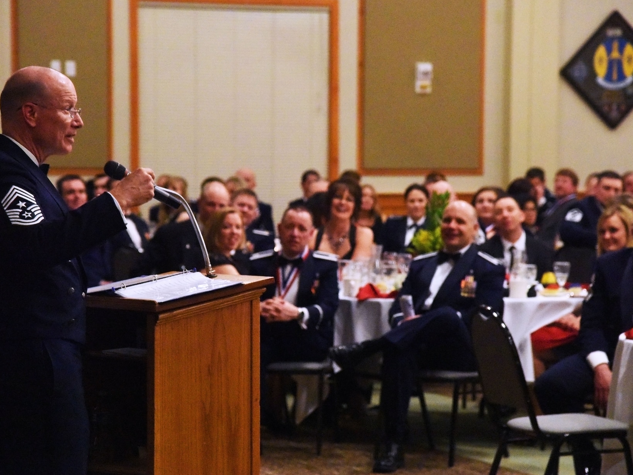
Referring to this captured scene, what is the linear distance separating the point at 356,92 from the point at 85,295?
54.5ft

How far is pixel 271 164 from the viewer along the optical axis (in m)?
21.5

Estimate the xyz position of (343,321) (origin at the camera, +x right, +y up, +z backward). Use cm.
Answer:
(16, -49, -1113)

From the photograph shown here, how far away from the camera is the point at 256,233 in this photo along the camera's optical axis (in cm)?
1363

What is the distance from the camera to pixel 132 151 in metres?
20.6

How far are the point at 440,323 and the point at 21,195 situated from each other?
5.50m

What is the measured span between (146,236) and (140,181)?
37.3 feet

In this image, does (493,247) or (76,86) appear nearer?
(493,247)

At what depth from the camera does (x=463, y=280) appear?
10246mm

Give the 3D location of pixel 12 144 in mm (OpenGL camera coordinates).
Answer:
(-739, 225, -4692)

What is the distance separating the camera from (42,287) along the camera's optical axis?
15.0 ft

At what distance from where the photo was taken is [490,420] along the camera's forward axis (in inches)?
455

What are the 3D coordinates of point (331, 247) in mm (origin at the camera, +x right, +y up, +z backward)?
(106, -71, -13298)

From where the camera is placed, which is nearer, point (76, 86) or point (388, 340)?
point (388, 340)

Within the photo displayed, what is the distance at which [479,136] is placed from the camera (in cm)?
2193

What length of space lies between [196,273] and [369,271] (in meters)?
6.48

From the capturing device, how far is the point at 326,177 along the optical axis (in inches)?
851

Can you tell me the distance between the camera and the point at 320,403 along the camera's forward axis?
33.2ft

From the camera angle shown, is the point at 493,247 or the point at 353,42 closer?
the point at 493,247

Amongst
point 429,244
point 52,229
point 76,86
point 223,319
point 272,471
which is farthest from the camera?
point 76,86

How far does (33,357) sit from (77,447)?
0.26 metres

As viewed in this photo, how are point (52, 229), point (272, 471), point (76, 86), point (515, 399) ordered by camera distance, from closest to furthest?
point (52, 229) < point (515, 399) < point (272, 471) < point (76, 86)

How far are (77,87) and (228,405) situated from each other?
15.3m
